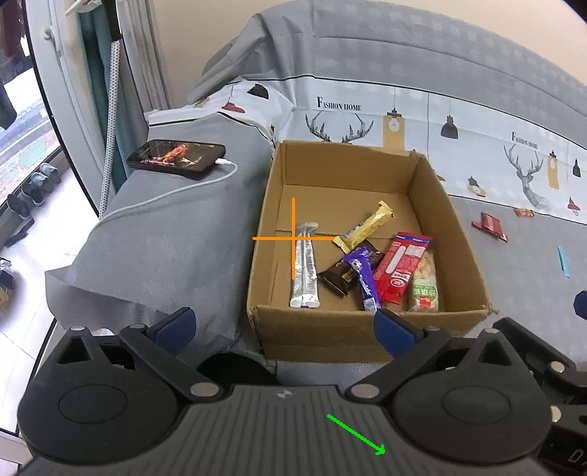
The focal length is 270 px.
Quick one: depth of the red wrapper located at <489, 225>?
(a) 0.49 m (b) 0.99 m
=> a
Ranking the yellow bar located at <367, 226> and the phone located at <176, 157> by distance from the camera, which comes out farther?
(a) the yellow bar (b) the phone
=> a
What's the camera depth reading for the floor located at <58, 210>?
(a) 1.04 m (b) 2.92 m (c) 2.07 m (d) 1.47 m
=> d
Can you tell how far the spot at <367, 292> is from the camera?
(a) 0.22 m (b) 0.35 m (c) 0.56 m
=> b
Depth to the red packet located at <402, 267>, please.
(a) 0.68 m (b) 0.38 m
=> b
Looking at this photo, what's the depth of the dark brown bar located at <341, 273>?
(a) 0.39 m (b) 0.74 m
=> a
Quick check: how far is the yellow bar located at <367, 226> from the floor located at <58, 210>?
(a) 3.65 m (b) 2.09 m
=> b
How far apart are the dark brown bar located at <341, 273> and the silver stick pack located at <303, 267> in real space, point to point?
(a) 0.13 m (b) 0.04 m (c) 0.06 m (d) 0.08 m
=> c
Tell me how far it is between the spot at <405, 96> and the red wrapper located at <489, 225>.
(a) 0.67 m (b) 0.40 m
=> b
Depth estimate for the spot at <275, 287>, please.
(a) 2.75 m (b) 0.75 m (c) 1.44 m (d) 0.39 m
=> d
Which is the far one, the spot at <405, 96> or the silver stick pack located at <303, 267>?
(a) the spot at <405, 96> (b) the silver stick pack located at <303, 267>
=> a
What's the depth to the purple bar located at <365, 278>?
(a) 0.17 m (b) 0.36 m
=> b
